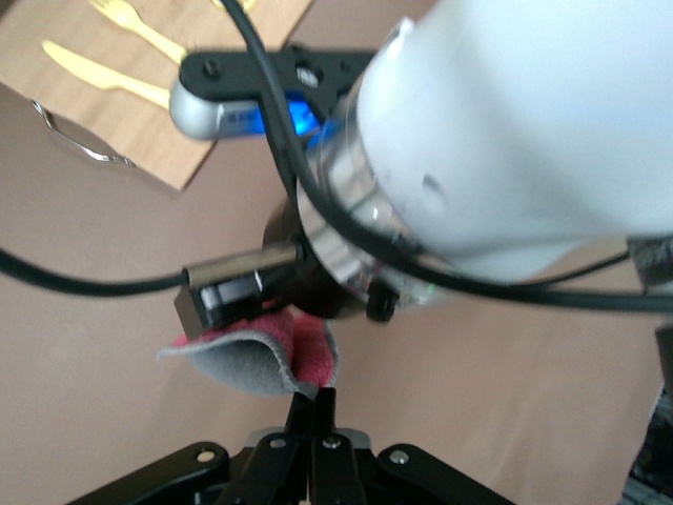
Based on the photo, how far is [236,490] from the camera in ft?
0.293

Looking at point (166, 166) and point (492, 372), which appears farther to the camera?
point (492, 372)

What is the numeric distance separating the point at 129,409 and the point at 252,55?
474 mm

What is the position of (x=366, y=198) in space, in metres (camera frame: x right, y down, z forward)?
(0.008, -0.018, 0.125)

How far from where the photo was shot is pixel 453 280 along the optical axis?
123 mm

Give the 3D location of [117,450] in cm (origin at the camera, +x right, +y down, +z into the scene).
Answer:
(-26.0, 22.6, 47.1)

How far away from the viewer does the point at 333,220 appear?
0.132m

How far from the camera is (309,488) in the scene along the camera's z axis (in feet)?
0.307

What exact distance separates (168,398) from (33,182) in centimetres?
29.1

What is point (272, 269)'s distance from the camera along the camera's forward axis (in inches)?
6.85

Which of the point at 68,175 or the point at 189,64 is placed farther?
the point at 68,175

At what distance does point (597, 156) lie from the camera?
0.261 ft

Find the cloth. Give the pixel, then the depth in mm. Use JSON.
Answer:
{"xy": [308, 352], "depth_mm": 181}

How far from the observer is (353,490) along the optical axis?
3.52 inches

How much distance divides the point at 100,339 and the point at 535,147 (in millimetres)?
513

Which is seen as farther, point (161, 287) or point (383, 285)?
point (161, 287)

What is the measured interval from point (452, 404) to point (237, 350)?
1.654 feet

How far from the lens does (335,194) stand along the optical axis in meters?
0.133
